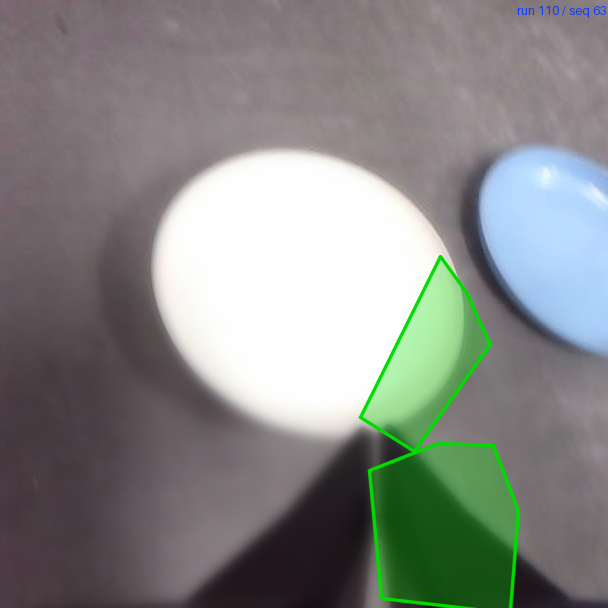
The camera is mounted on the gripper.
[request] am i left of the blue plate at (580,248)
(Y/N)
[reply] Y.
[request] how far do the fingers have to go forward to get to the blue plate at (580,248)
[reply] 387 mm.
